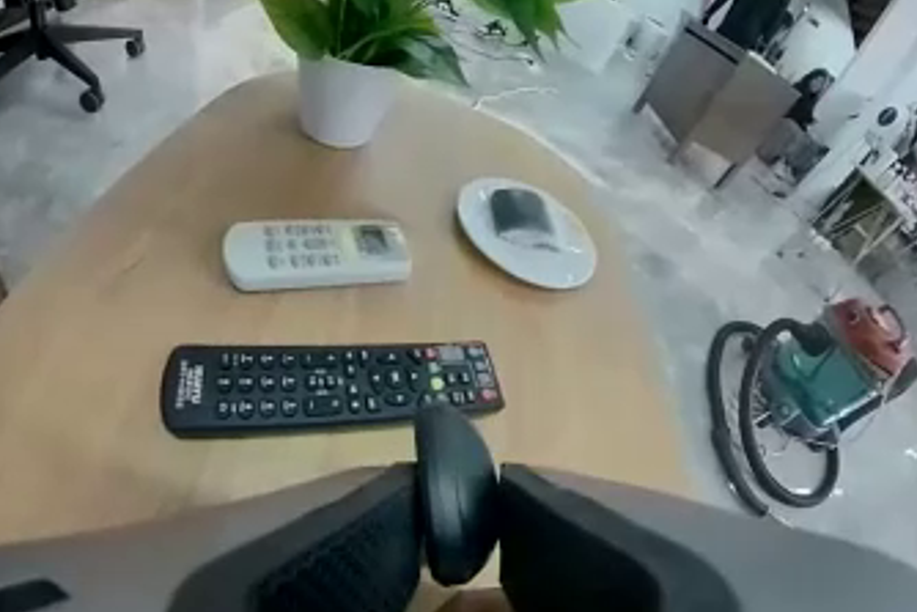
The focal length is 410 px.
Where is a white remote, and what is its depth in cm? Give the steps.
Pixel: (264, 253)
Endpoints: (223, 257), (407, 252)
Apparent size = √((407 − 223)² + (257 − 252)²) = 184 px
Real size ≈ 12.9 cm
Depth = focal length × real size / apparent size = 410 × 12.9 / 184 = 28.7 cm
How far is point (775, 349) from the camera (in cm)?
112.7
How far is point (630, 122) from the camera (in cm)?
256.6
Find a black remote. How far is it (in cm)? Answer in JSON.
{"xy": [215, 388], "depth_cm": 19.3}
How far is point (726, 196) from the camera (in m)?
2.338
